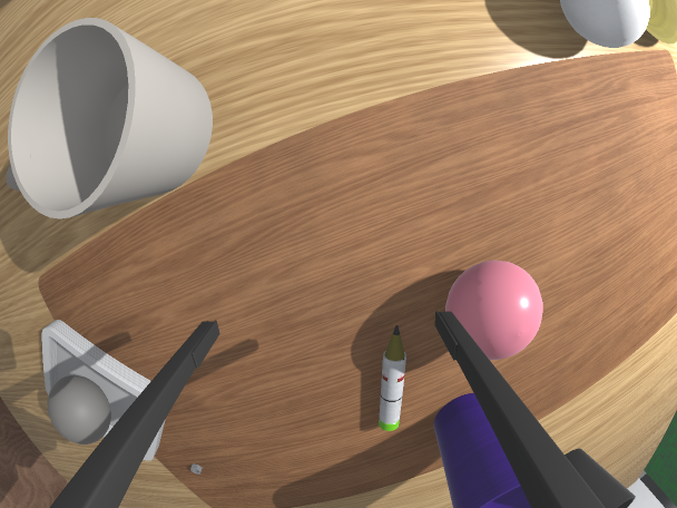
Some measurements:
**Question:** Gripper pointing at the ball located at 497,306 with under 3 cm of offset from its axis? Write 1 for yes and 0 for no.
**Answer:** 0

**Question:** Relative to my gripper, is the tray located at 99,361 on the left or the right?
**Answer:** The tray located at 99,361? left.

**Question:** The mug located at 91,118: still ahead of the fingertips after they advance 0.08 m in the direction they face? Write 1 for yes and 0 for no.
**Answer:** 0

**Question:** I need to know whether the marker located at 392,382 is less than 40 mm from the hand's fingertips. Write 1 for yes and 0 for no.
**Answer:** 0

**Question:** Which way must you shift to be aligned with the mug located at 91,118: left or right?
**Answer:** Going by the photo, left.

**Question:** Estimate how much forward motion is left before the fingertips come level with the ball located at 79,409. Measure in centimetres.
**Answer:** Close to 1.0 cm.

